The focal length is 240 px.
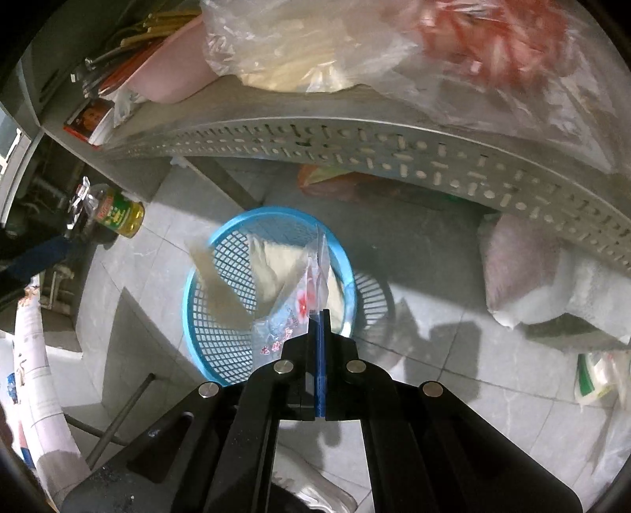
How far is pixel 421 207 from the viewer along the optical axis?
1.526ft

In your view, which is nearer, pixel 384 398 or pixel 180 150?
pixel 384 398

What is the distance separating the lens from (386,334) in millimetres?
418

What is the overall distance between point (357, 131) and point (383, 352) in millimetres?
387

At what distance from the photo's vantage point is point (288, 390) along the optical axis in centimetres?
7.0

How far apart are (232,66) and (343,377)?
0.21m

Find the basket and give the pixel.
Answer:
(221,339)

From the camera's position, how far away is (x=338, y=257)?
26.1 centimetres

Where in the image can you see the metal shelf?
(354, 150)

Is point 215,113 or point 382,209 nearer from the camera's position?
point 215,113

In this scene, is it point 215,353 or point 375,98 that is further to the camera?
point 215,353

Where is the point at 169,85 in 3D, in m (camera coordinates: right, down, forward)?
(-0.185, -0.212, 0.196)

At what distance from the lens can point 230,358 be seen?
316 mm

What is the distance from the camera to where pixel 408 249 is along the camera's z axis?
1.481 feet

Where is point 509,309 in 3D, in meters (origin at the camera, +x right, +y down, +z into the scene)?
(0.312, 0.086, 0.303)

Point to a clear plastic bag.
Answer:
(300, 303)

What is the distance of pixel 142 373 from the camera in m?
0.58

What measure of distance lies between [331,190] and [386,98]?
32.9cm

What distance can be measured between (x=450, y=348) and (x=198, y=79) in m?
0.57

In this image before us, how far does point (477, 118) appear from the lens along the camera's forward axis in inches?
3.02
